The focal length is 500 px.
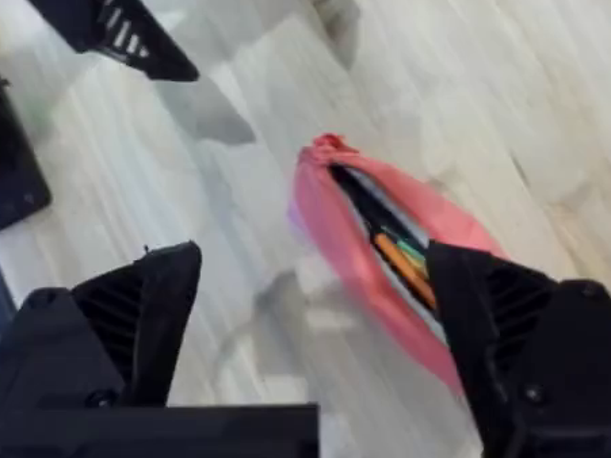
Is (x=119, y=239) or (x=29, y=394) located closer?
(x=29, y=394)

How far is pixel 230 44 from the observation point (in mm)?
443

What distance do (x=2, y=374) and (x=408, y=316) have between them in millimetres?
252

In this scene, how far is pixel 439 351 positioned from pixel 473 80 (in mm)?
233

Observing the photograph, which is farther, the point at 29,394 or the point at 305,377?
the point at 305,377

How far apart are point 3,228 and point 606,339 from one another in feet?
1.549

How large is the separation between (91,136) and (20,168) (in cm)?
6.8

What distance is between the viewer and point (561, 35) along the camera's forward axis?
1.360 ft

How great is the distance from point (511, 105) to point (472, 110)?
3.3 centimetres

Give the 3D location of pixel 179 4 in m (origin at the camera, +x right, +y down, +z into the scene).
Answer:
(-0.115, -0.205, 0.449)

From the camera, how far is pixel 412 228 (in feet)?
1.150

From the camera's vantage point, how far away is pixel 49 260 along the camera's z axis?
0.449 metres

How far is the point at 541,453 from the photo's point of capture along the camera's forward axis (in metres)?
0.120

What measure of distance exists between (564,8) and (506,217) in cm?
18.6

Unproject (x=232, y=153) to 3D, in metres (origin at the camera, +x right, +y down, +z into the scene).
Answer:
(-0.064, -0.067, 0.437)

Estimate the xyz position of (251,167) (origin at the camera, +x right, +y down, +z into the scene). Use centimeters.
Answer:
(-4.7, -5.4, 43.5)

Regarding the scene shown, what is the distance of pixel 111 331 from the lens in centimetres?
15.3

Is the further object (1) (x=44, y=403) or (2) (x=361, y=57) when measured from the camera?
(2) (x=361, y=57)

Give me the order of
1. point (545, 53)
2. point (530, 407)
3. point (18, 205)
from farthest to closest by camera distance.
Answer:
point (18, 205), point (545, 53), point (530, 407)

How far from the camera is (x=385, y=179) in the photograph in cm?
34.1

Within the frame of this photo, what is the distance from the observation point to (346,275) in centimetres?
36.4

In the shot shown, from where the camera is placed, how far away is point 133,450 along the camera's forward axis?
0.112 metres

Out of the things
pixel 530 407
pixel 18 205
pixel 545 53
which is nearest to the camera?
pixel 530 407
